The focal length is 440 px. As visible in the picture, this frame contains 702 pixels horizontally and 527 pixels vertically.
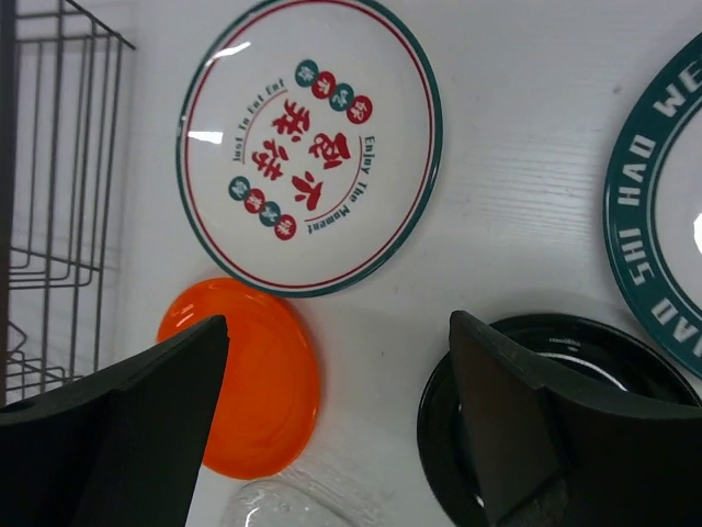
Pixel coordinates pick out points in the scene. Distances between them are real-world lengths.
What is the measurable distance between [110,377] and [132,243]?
0.320 metres

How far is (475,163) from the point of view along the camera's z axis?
25.8 centimetres

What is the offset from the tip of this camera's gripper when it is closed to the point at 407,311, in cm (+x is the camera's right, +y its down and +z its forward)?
(4.0, 0.9, 13.0)

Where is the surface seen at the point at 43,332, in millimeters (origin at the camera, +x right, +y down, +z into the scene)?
(-297, 63, 411)

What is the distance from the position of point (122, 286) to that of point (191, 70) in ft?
0.635

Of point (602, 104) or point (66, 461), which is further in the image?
point (602, 104)

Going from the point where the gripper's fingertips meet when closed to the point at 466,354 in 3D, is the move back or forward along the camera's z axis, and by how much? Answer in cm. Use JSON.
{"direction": "back", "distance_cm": 2.3}

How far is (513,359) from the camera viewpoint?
0.319ft

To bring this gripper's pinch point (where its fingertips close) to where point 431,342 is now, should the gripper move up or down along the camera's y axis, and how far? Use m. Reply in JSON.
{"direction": "down", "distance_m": 0.028}

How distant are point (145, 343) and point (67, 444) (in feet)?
1.117

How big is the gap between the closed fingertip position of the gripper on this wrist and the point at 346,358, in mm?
156

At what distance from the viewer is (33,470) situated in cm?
5.9

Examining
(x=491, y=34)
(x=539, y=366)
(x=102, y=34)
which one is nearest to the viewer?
(x=539, y=366)

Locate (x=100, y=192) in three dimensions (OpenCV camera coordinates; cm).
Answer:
(-22.9, -6.7, 38.9)

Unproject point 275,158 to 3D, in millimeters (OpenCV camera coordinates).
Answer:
(-56, -78, 313)

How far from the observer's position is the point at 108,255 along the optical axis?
0.388 m

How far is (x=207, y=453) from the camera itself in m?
0.342

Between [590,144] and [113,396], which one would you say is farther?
[590,144]

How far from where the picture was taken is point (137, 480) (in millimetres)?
87

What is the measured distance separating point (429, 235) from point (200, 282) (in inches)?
7.19

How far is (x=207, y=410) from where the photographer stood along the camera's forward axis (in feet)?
0.419

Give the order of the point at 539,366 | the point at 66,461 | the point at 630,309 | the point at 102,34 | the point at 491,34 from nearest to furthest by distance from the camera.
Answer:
the point at 66,461, the point at 539,366, the point at 630,309, the point at 491,34, the point at 102,34

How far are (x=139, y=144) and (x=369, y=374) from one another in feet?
0.889

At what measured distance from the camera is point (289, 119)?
307 mm

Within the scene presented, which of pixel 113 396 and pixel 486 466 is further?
pixel 486 466

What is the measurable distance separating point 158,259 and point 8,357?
24.0 centimetres

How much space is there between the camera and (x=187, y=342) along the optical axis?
11.4cm
